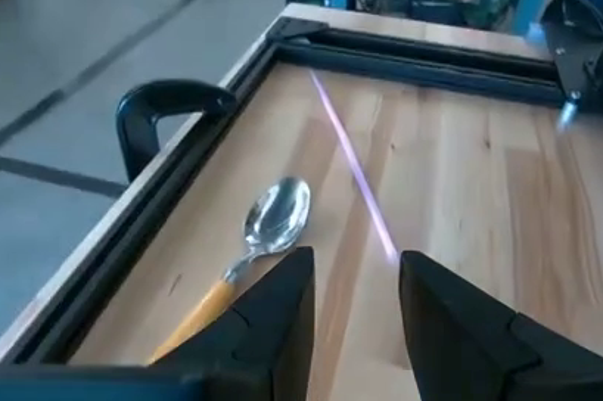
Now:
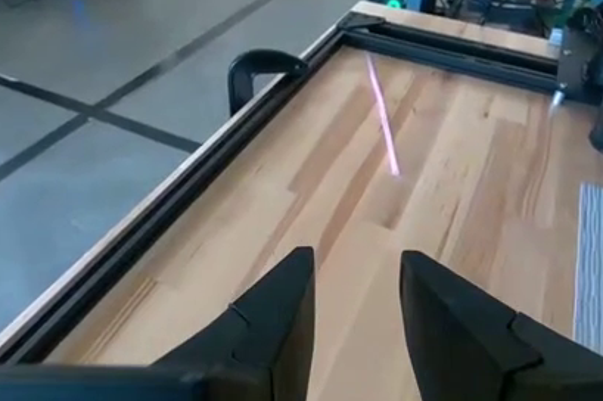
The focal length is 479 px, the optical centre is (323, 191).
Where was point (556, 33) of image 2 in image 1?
[535, 28]
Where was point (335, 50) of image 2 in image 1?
[268, 71]
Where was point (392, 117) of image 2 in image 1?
[366, 161]
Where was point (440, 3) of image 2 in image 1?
[360, 6]
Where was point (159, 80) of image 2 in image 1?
[58, 111]
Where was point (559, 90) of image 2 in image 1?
[570, 102]
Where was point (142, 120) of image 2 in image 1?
[40, 161]
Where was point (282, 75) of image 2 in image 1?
[199, 116]
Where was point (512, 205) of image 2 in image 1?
[572, 288]
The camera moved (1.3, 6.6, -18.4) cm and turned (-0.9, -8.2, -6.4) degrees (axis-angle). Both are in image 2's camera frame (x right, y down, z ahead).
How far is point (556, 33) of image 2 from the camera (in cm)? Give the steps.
Match in image 1: (535, 28)
Lens distortion: small
Corrected for the turn = (535, 28) rotated by (0.9, 8.2, 6.4) degrees = (644, 37)
Parallax in x = 644 - 556 = 88 px
Pixels from centre = 644 - 323 = 321 px
Depth = (focal length * move right - pixels from centre * move ahead) / parallax = (479 * 1.3 - 321 * (-18.4)) / 88 = (622.7 - (-5906.4)) / 88 = 6529.1 / 88 = 74.2 cm
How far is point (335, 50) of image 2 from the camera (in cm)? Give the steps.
Match in image 1: (268, 71)
Lens distortion: small
Corrected for the turn = (268, 71) rotated by (0.9, 8.2, 6.4) degrees = (351, 62)
Parallax in x = 351 - 335 = 16 px
Pixels from centre = 351 - 323 = 28 px
Depth = (focal length * move right - pixels from centre * move ahead) / parallax = (479 * 1.3 - 28 * (-18.4)) / 16 = (622.7 - (-515.2)) / 16 = 1137.9 / 16 = 71.1 cm
